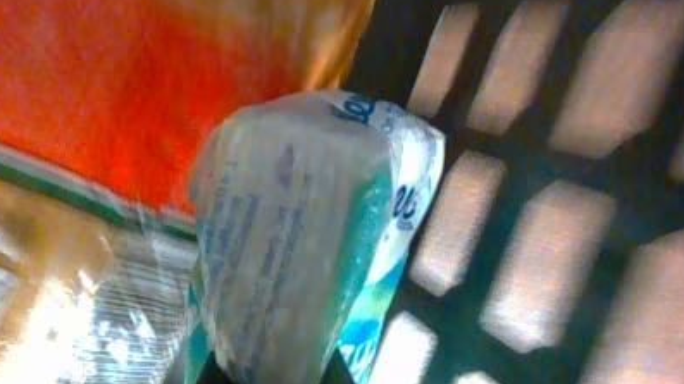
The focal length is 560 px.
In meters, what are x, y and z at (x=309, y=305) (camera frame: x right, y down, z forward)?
(-0.004, 0.015, 0.073)

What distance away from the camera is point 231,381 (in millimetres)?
73

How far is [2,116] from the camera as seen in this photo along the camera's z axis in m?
0.11

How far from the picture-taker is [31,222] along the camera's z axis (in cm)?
11.5

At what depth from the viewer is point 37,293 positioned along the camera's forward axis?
0.382 ft

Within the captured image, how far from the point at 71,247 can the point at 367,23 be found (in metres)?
0.09

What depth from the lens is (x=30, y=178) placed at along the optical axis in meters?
0.12

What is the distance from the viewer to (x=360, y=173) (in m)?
0.07

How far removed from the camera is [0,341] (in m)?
0.11

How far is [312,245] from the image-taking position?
7.3 cm

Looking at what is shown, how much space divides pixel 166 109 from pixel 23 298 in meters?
0.05

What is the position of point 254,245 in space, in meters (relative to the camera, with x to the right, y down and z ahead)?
(-0.012, 0.007, 0.074)

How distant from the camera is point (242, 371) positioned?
0.238 ft

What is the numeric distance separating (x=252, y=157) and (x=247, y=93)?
67 mm

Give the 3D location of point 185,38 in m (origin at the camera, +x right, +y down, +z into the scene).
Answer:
(-0.038, -0.037, 0.130)
